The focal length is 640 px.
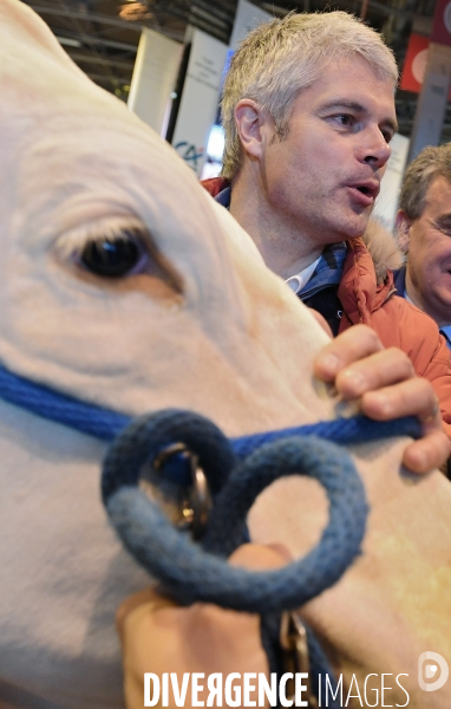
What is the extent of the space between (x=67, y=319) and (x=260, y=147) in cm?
98

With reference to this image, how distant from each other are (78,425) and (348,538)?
0.21 metres

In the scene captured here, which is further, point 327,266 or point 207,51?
point 207,51

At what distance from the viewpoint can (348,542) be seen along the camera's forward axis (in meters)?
0.39

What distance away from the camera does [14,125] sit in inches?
20.0

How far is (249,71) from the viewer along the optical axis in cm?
138

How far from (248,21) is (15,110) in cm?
340

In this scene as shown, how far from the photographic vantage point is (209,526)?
45 centimetres

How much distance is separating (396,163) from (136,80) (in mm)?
1754

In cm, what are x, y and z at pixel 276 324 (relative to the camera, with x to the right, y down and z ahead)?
(4, -3, 55)

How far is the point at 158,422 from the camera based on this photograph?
44cm

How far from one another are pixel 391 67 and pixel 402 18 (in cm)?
349

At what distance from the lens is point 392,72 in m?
1.28

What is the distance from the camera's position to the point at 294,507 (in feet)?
1.69

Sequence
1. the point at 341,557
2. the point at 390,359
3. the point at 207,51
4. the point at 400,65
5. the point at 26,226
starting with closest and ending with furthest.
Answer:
the point at 341,557 < the point at 26,226 < the point at 390,359 < the point at 207,51 < the point at 400,65

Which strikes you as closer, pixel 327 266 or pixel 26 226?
pixel 26 226

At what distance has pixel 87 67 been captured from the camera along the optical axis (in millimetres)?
5770

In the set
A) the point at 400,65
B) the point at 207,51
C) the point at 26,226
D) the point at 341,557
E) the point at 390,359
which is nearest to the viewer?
the point at 341,557

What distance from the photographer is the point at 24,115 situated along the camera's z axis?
512 mm

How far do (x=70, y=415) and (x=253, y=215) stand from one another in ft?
2.97

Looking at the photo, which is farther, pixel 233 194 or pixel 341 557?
pixel 233 194

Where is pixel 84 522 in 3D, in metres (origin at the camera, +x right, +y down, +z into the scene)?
(-0.10, 0.12, 0.48)

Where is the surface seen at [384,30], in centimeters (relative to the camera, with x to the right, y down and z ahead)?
(112, -228, 453)
